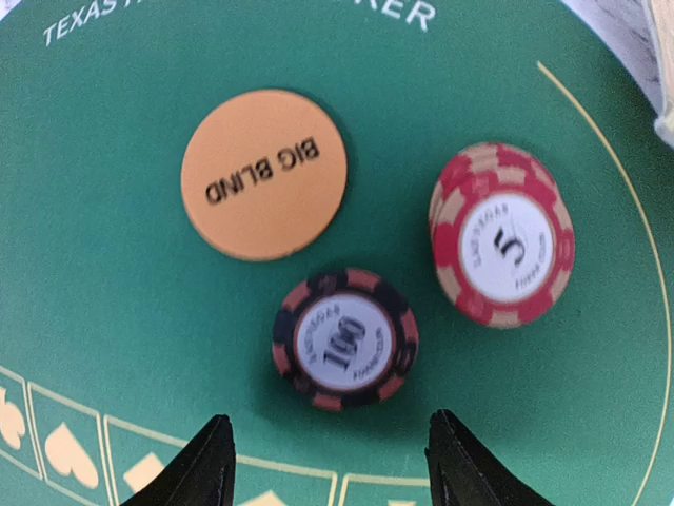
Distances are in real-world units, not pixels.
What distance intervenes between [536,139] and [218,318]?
0.113 m

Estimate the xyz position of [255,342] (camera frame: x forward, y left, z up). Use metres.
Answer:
(0.104, 0.022, -0.027)

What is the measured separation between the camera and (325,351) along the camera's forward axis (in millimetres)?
96

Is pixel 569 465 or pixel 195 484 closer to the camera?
pixel 195 484

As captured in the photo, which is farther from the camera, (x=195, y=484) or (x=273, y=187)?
(x=273, y=187)

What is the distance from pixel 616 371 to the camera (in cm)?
9.7

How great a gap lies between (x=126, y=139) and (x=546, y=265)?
13.3 cm

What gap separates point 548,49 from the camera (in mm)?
96

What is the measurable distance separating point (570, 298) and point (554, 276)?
26 millimetres

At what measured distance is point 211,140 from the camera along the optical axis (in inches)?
3.94

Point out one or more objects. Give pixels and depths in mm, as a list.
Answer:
- green felt mat (104, 316): 108 mm

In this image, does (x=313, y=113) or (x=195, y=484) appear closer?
(x=195, y=484)

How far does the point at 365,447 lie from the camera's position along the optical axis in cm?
10.3

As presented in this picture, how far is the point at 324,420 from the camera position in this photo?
0.103m

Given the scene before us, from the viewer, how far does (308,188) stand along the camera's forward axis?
0.099 metres

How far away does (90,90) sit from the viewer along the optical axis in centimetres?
10.7

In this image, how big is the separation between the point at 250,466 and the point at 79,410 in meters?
0.072

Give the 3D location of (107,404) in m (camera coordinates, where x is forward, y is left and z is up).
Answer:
(0.109, 0.081, -0.056)
